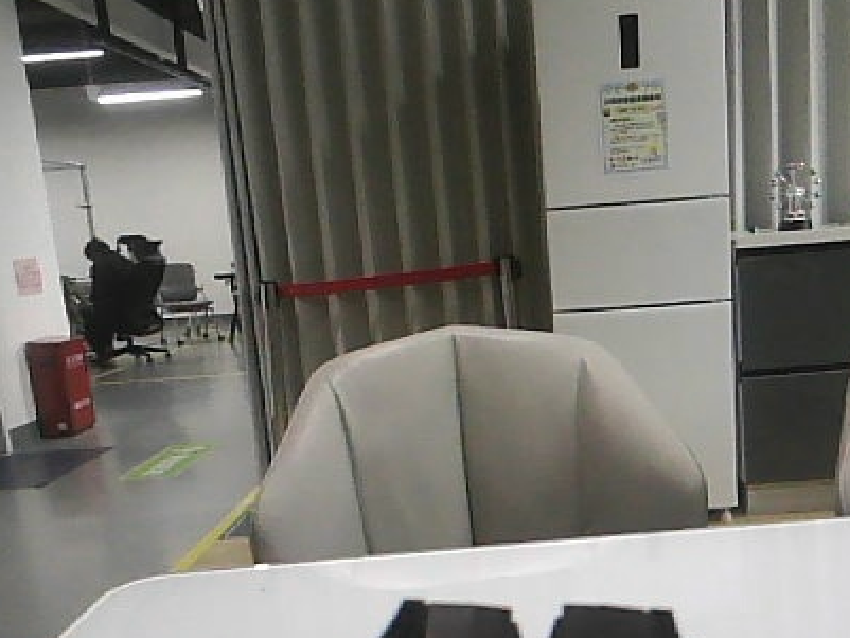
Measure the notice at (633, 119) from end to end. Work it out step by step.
Real span ≈ 26.3 cm
Opposite edges: (632, 81), (636, 170)
Apparent span = √((636 - 632)² + (170 - 81)²) = 89 px
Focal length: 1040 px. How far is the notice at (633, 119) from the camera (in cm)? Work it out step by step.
Depth = focal length · real span / apparent span = 1040 · 26.3 / 89 = 307.3 cm
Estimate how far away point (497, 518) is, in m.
1.210
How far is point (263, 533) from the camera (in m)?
1.064
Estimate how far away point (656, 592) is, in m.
0.789
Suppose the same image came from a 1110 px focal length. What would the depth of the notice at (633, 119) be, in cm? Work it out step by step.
Depth = focal length · real span / apparent span = 1110 · 26.3 / 89 = 328.0 cm
